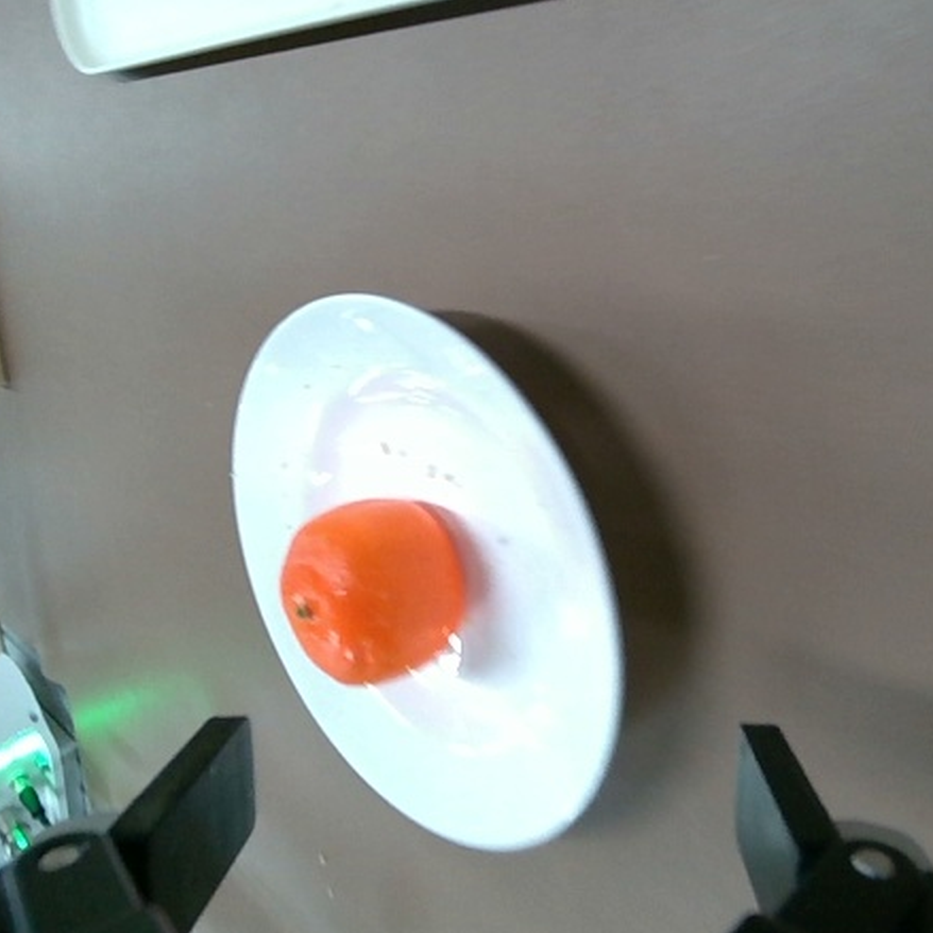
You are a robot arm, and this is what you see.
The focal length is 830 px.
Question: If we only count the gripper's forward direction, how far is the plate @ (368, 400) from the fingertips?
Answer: 19.1cm

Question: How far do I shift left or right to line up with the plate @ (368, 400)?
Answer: 6.6cm left

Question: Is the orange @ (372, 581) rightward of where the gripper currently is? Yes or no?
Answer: no

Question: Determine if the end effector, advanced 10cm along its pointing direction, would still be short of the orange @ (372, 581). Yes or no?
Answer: yes

